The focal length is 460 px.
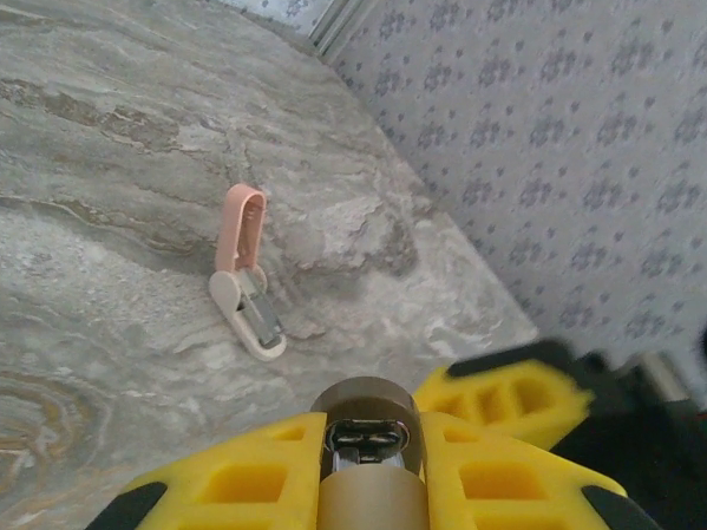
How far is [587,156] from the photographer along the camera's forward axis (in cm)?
60.1

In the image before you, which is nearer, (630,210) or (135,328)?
(135,328)

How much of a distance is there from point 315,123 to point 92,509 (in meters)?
0.459

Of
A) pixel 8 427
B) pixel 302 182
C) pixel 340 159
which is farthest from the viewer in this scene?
pixel 340 159

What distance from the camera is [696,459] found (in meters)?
0.114

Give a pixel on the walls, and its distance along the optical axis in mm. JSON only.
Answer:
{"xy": [596, 123], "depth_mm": 587}

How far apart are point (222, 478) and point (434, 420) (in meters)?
0.037

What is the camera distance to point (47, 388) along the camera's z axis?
21.6 cm

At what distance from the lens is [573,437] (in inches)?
5.24

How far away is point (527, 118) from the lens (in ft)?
2.081

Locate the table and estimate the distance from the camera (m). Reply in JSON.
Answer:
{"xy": [100, 157], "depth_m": 0.317}

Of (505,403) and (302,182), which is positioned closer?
(505,403)

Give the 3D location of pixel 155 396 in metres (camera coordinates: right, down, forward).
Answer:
(-0.104, 0.069, 0.245)

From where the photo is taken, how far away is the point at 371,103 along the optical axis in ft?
2.518

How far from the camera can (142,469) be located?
0.220 meters

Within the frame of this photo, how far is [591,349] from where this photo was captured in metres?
0.645

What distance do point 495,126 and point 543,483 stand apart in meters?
0.665

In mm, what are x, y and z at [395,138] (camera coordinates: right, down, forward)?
(69, -206, 753)

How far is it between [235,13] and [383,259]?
396 mm
